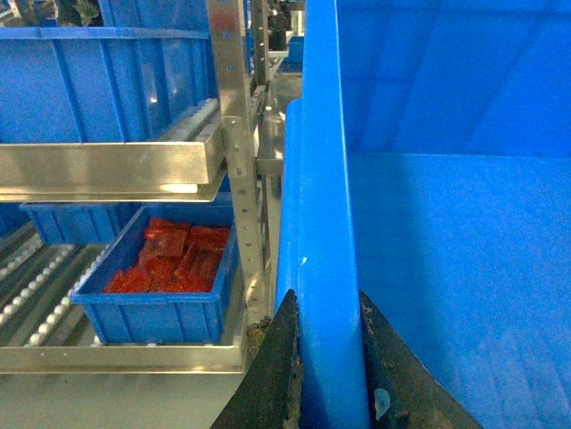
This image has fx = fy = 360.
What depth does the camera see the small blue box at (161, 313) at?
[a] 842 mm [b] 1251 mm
[a] 842 mm
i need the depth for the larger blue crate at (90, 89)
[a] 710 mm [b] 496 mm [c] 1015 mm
[b] 496 mm
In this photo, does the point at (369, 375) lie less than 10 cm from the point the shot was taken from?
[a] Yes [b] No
[a] Yes
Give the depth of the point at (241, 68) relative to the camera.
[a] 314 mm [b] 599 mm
[b] 599 mm
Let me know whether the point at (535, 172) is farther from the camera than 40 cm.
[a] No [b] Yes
[a] No
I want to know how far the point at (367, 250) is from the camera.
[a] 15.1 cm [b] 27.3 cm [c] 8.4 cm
[b] 27.3 cm
